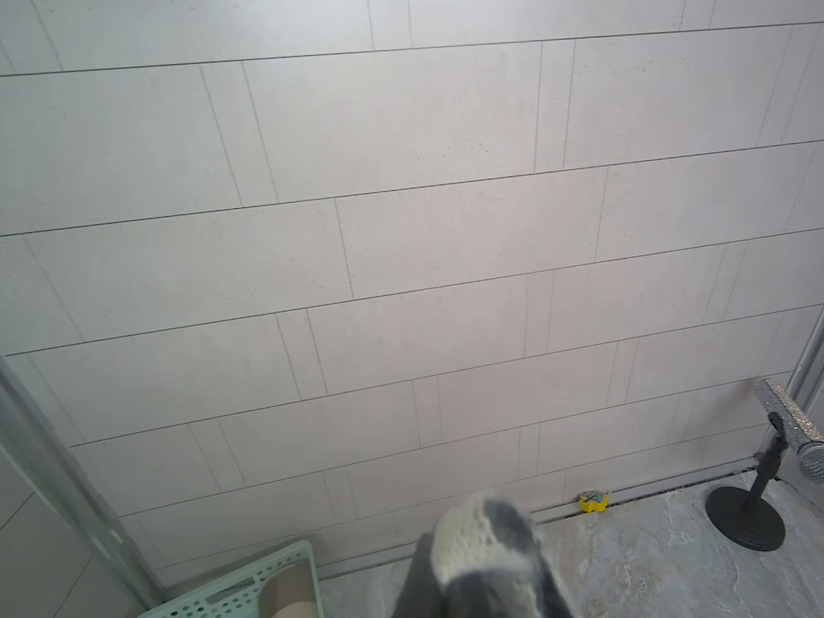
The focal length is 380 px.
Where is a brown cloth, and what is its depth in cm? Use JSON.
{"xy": [286, 599], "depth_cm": 54.6}
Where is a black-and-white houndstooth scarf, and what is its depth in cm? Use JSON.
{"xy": [484, 597], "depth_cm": 7.1}
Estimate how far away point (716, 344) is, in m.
0.631
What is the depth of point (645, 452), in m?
0.720
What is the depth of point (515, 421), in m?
0.615
